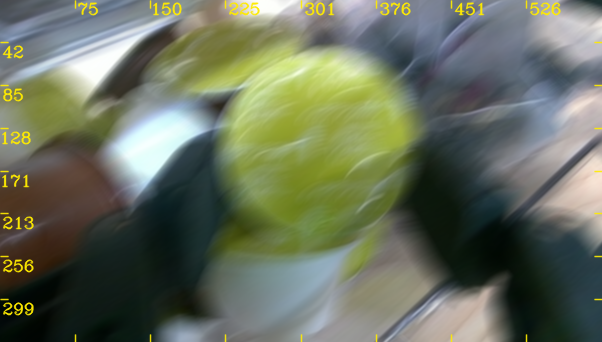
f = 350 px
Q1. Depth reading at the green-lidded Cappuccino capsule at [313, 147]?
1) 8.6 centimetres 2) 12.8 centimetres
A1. 1

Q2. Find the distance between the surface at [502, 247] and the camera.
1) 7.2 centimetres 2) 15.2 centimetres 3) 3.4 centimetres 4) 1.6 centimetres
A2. 1

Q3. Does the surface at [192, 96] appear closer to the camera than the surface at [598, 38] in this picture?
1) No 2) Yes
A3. 2

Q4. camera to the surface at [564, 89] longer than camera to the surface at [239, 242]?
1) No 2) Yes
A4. 2

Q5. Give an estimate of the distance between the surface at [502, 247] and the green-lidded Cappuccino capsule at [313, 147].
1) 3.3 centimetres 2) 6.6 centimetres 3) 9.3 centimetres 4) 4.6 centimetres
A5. 4

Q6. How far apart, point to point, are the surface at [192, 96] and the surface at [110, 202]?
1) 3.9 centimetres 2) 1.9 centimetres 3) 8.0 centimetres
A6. 1

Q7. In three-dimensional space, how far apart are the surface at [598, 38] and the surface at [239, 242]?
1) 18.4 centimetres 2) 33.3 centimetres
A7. 1

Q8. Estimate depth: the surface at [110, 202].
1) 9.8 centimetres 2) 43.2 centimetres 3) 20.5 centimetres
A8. 1

